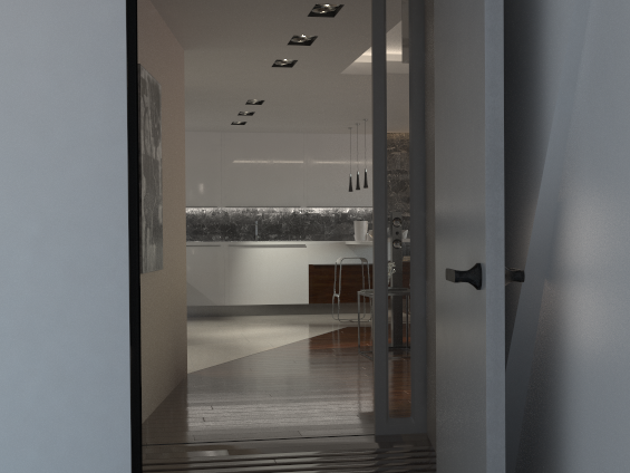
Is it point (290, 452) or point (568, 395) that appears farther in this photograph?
point (290, 452)

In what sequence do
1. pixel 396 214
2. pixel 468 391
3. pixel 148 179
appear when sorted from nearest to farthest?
pixel 468 391 < pixel 396 214 < pixel 148 179

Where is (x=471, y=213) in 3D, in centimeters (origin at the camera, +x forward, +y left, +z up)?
(228, -37, 5)

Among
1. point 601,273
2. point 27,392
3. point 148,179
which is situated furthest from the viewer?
point 148,179

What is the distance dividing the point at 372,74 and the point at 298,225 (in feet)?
29.0

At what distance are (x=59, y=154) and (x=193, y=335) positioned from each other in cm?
800

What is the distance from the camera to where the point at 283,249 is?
43.5 feet

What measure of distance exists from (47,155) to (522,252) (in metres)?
1.35

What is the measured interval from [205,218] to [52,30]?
11.0 m

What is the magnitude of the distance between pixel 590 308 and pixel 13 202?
1.64 m

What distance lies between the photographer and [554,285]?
2208mm

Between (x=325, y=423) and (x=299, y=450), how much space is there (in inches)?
27.8

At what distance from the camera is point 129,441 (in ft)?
9.24

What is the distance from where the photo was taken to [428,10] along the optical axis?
4.98 meters

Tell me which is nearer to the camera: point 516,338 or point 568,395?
point 568,395

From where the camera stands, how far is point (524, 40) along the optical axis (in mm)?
2279

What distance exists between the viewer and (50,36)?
9.13 feet

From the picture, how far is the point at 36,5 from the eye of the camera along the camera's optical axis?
9.10ft

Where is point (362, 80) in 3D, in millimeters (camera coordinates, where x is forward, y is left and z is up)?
(9110, -449, 1440)

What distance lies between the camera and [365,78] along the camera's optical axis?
29.5 ft

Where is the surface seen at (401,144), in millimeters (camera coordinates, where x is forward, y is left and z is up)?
(5227, -466, 490)

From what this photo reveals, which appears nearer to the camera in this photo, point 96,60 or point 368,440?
point 96,60

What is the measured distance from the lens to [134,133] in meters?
2.85
